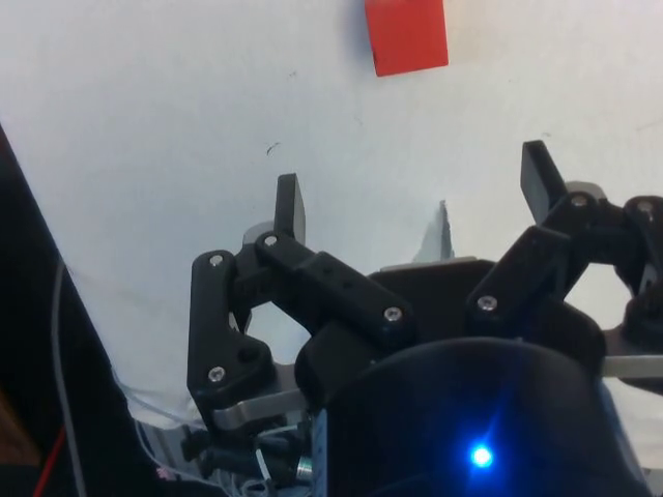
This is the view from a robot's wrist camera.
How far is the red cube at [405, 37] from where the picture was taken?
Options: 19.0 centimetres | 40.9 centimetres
40.9 centimetres
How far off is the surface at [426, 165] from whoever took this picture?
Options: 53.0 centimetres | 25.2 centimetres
53.0 centimetres
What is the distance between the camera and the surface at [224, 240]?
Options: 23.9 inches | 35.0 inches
23.9 inches
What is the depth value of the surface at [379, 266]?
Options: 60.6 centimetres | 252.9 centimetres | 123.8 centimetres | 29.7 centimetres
60.6 centimetres
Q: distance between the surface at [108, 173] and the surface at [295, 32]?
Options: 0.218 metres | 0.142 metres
0.218 metres
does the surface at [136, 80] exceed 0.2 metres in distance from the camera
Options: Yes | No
Yes
